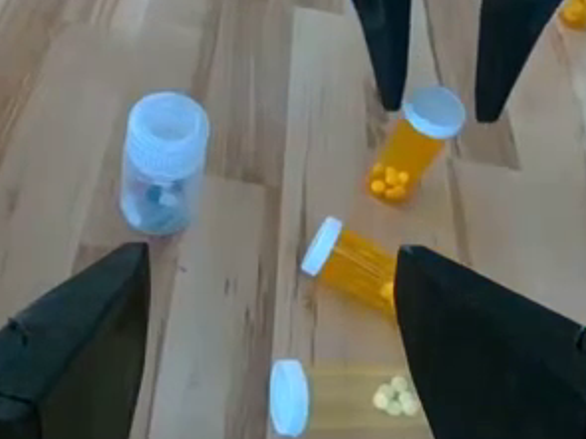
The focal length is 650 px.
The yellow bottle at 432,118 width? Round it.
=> 1 inch
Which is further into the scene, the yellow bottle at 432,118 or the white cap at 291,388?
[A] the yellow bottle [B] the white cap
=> A
